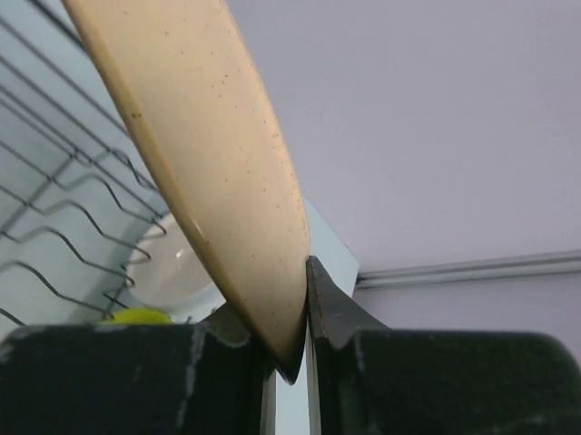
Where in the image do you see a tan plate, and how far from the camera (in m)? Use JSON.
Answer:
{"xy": [204, 154], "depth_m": 0.075}

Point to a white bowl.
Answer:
[177,266]

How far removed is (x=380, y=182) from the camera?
0.56 metres

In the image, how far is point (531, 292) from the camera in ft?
1.85

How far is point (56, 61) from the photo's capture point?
37.0 cm

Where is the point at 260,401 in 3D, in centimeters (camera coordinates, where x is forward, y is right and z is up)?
(7.4, -0.7, -4.0)

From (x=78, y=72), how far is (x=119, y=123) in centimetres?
6.5

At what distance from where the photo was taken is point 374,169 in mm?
550

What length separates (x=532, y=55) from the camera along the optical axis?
36.7 centimetres

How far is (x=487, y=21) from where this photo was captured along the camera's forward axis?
1.172 ft

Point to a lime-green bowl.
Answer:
[137,315]

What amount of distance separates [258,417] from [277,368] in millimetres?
13

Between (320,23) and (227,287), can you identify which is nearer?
(227,287)

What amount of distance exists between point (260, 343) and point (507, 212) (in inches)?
22.21

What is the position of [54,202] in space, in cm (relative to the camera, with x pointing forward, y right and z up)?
(33.8, -22.8, 1.0)

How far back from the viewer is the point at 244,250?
0.08 m

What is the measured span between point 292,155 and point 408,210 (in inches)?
8.46

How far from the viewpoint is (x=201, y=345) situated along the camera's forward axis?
3.9 centimetres

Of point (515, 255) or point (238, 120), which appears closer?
point (238, 120)

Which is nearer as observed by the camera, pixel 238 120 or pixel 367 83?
pixel 238 120
